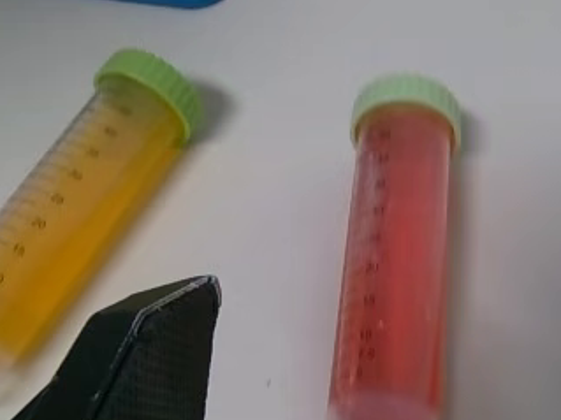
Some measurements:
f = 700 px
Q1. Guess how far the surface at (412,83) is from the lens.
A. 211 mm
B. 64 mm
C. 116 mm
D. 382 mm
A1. A

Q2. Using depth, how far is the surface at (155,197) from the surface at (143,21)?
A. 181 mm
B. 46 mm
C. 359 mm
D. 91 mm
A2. D

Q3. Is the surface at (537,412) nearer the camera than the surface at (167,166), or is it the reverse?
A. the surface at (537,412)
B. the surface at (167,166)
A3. A

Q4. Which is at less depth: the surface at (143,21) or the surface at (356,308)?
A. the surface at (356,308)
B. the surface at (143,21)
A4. A

